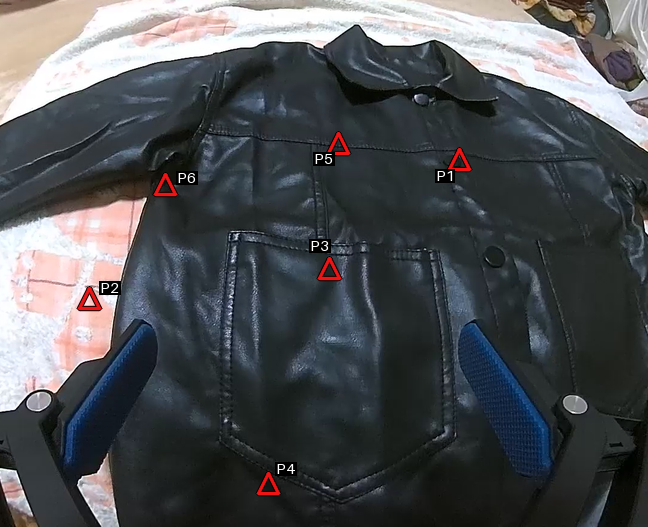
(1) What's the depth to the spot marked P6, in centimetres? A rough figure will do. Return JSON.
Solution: {"value_cm": 24}
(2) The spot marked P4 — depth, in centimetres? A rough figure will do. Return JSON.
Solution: {"value_cm": 16}
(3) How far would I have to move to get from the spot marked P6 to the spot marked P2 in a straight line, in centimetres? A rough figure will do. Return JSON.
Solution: {"value_cm": 10}
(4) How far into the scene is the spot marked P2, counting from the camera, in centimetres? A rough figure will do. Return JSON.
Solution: {"value_cm": 19}
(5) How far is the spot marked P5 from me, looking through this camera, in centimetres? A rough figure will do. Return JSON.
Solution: {"value_cm": 29}
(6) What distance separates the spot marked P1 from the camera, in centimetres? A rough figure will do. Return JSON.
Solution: {"value_cm": 30}
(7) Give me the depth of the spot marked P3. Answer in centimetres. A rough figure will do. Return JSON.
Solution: {"value_cm": 22}
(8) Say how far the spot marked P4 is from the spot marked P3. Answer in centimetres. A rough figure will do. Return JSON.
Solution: {"value_cm": 12}
